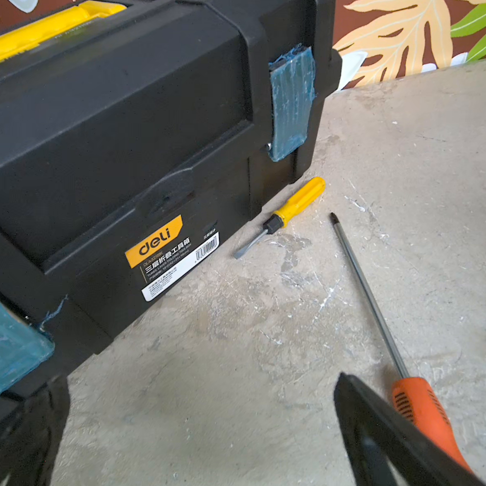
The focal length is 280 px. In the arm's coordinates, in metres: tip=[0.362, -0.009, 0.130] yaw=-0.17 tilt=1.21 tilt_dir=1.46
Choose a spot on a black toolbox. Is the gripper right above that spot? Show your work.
Black toolbox: pixel (65, 169)
Where the gripper would land: (235, 446)
Error right in the image ≈ -0.063 m
Error up in the image ≈ 0.089 m
Image right, in the arm's axes = (cos(yaw), sin(yaw)) = (cos(-0.17), sin(-0.17)) = (0.986, -0.169)
Image up, in the arm's axes = (-sin(yaw), cos(yaw)) = (0.169, 0.986)
Move = error right × image right + error up × image up = -0.063 × (0.986, -0.169) + 0.089 × (0.169, 0.986) = (-0.047, 0.098) m
New position = tip + move = (0.362, -0.009) + (-0.047, 0.098) = (0.315, 0.089) m
Length of the move = √((-0.047)² + 0.098²) = 0.109 m
Lined up (within 0.02 m)? 0.109 ≥ 0.02, so no
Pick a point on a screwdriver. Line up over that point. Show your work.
Screwdriver: pixel (313, 188)
Where the gripper would land: (235, 446)
Error right in the image ≈ 0.100 m
Error up in the image ≈ 0.202 m
Image right, in the arm's axes = (cos(yaw), sin(yaw)) = (cos(-0.17), sin(-0.17)) = (0.986, -0.169)
Image up, in the arm's axes = (-sin(yaw), cos(yaw)) = (0.169, 0.986)
Move = error right × image right + error up × image up = 0.100 × (0.986, -0.169) + 0.202 × (0.169, 0.986) = (0.133, 0.182) m
New position = tip + move = (0.362, -0.009) + (0.133, 0.182) = (0.495, 0.173) m
Length of the move = √(0.133² + 0.182²) = 0.225 m
Lined up before moving (within 0.02 m)? 0.225 ≥ 0.02, so no
